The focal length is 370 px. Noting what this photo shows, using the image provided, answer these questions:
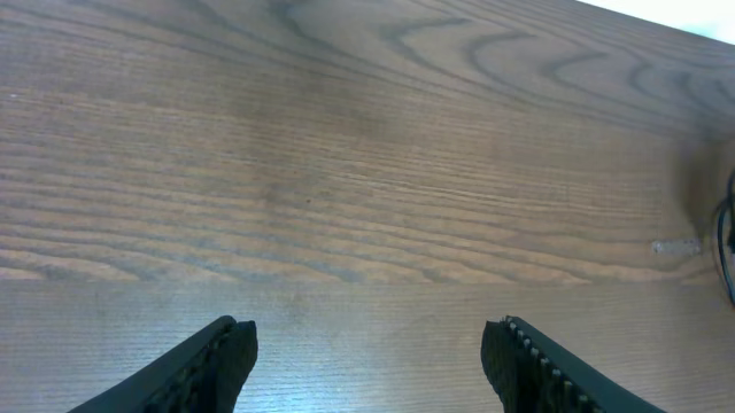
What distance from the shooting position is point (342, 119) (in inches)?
13.92

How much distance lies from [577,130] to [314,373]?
0.394 m

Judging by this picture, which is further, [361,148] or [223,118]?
[361,148]

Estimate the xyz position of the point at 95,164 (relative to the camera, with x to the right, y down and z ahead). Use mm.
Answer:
(-214, -33, 288)

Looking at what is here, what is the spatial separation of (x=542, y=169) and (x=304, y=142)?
0.867ft

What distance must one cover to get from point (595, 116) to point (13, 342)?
595 millimetres

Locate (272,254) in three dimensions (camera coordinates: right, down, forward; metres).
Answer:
(-0.084, 0.040, 0.319)

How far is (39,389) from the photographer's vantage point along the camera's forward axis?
0.261 m

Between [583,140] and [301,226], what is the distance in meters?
0.347

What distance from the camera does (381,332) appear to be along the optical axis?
1.111ft

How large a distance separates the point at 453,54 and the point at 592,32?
211 millimetres

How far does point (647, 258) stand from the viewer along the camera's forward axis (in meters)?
0.446

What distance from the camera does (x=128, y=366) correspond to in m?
0.278

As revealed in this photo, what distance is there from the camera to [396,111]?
0.371 meters

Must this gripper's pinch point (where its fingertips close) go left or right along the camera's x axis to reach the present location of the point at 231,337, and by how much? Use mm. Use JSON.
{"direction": "left", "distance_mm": 33}

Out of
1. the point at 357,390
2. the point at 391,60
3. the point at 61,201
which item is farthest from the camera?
the point at 391,60

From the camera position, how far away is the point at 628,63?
48.0 centimetres

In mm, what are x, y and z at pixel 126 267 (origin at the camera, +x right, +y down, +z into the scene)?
(-188, 47, 286)

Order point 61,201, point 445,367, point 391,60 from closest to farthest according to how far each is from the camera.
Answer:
point 61,201 → point 445,367 → point 391,60

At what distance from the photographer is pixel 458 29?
0.407m

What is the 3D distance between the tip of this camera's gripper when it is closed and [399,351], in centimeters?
26.6

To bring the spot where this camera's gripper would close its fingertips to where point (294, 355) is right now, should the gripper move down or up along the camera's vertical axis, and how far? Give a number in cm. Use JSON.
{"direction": "down", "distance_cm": 9.1}

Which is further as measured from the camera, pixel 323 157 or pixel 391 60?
pixel 391 60

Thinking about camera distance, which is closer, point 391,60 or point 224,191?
point 224,191

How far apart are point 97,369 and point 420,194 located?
300 mm

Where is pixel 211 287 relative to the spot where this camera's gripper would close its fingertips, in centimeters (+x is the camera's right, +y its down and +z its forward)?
(-12.8, 3.2, 20.7)

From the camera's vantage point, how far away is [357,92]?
36.2 centimetres
